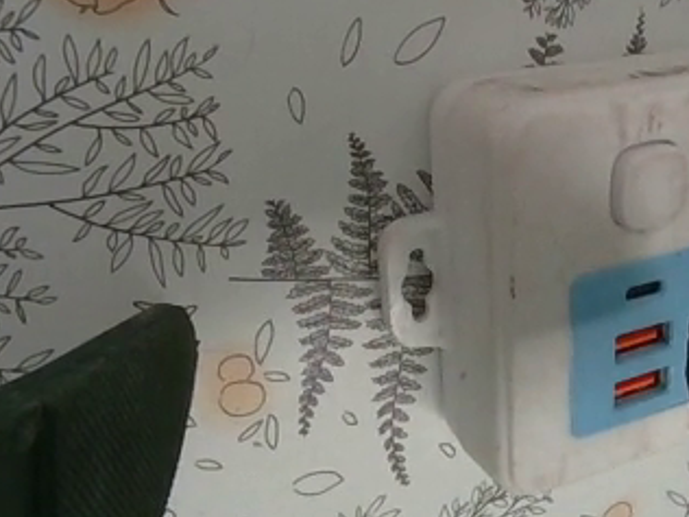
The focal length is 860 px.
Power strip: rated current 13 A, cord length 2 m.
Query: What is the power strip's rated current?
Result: 13 A
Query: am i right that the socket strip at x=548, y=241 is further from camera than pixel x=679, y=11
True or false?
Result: False
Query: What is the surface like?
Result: It is a pale surface printed with dark line drawings of leaves and ferns and some orange spots.
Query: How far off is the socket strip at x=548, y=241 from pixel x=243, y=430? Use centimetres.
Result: Around 7.1 cm, point to point.
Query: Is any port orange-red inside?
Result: Yes, two are.
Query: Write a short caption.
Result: A worn white power strip with USB ports lies on a leaf-patterned surface.
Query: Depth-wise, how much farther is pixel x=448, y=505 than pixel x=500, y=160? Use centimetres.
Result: It's 5.5 cm farther away.
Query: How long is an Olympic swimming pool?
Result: 50 metres
